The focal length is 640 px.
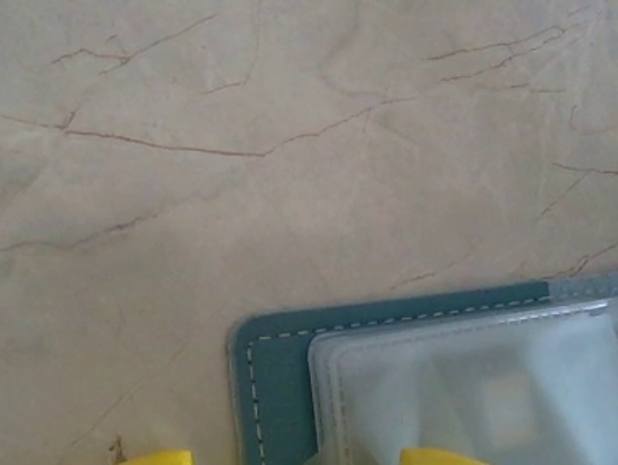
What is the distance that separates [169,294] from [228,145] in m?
0.03

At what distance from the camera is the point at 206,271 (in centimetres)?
9.8

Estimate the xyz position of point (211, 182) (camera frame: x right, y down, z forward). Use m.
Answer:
(-0.015, -0.008, 0.100)

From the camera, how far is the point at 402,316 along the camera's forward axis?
107 millimetres

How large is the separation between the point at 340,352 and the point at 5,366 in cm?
4.9

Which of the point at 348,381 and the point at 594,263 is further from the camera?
the point at 594,263

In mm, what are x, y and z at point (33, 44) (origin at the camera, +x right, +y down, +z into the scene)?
(-41, -28, 93)

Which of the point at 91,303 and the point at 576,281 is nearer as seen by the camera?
the point at 91,303

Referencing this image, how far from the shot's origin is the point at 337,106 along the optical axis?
4.25 inches

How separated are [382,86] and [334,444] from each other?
0.06m

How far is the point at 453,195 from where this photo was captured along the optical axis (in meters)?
0.11

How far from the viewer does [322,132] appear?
107 mm

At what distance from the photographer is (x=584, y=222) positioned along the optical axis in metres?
0.12

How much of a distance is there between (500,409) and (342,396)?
28mm

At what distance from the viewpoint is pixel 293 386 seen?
99 mm

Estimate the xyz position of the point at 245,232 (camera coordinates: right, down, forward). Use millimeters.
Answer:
(-10, 0, 101)

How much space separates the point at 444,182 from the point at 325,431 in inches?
1.87

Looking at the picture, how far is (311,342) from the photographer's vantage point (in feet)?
0.33

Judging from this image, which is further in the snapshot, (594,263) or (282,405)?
(594,263)

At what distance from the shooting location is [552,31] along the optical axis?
124 mm

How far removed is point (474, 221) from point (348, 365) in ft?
0.12
